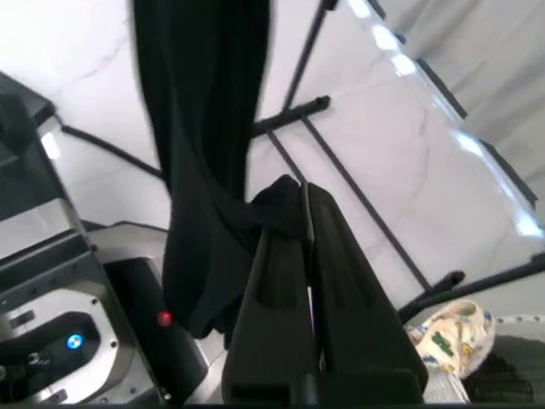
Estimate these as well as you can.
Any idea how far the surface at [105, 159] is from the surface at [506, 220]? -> Around 132cm, point to point.
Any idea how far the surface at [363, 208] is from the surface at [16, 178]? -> Around 94cm, point to point.
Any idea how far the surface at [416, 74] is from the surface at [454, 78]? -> Around 15cm, point to point.
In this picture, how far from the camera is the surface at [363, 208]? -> 118cm or so.
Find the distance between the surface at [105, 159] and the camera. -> Looks like 104cm.
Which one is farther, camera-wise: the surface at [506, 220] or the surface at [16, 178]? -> Looks like the surface at [506, 220].
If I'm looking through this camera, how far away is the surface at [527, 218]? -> Close to 129cm.
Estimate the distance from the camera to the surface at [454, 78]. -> The camera is 141cm from the surface at [454, 78].
